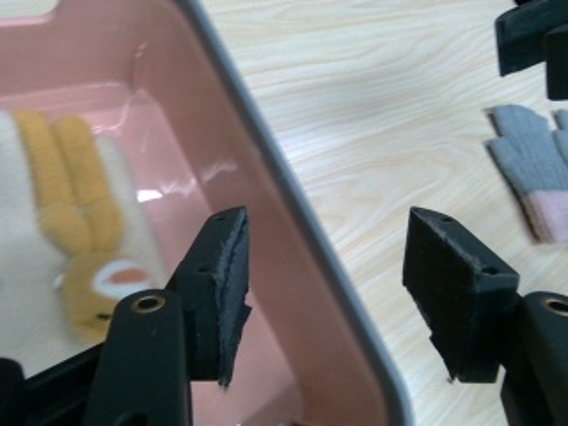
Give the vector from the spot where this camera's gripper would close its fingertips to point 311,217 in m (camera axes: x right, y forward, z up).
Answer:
(-0.001, 0.057, 0.006)

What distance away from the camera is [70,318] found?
0.156m

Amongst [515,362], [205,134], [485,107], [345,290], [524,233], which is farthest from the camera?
[485,107]

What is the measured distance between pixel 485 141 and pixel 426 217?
0.353 meters

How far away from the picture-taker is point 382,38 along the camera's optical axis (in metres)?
0.385

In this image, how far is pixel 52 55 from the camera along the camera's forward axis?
0.214 meters

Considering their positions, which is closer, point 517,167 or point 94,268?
point 94,268

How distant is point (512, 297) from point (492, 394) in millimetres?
270

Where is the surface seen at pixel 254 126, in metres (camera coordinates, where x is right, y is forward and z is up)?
(-0.013, 0.180, 0.040)

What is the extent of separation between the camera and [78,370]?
6.3cm

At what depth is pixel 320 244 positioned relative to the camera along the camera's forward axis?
6.62 inches

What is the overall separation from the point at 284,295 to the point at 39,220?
4.80 inches

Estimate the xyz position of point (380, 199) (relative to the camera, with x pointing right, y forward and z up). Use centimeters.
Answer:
(7.8, 30.9, 1.1)

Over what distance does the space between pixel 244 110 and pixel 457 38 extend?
14.59 inches

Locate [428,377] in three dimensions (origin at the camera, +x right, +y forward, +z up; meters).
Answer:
(0.102, 0.267, -0.116)

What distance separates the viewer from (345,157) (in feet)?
1.018

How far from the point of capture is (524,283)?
13.30 inches

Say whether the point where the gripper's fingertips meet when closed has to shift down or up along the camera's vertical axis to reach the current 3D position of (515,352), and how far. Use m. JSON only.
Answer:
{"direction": "down", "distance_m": 0.018}

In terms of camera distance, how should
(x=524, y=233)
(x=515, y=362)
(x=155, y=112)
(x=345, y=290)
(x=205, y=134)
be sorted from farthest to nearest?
1. (x=524, y=233)
2. (x=155, y=112)
3. (x=205, y=134)
4. (x=345, y=290)
5. (x=515, y=362)

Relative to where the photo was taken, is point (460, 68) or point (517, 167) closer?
point (517, 167)

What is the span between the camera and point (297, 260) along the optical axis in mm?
185

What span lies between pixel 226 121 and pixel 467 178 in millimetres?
259

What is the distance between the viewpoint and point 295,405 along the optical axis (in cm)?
22.4

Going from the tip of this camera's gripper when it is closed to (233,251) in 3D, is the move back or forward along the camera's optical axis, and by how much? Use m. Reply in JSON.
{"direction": "back", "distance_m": 0.026}

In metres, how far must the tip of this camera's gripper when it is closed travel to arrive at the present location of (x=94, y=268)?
0.109

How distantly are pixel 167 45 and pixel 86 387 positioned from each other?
0.197 m
